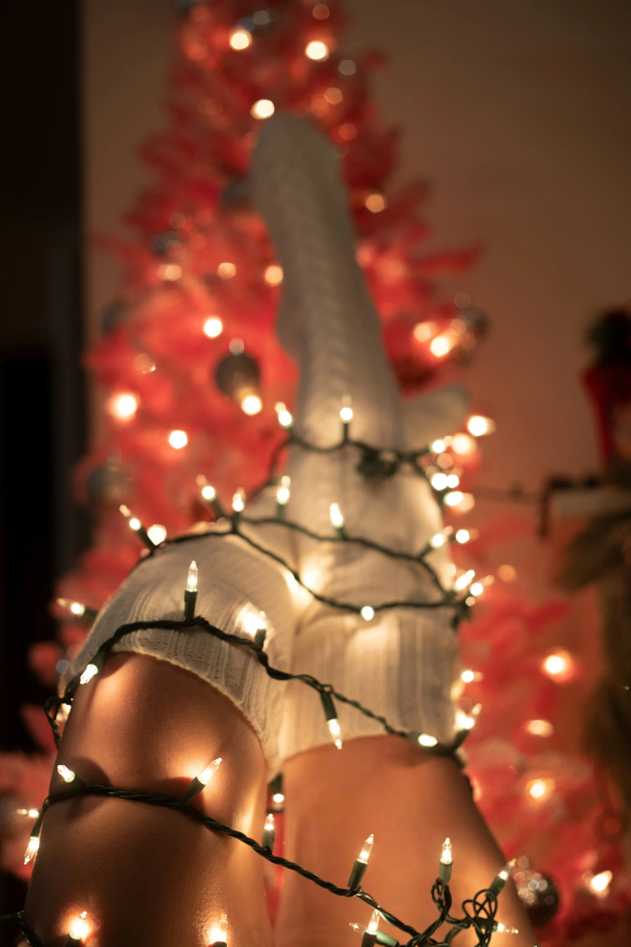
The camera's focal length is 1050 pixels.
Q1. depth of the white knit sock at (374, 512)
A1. Roughly 34.0 inches

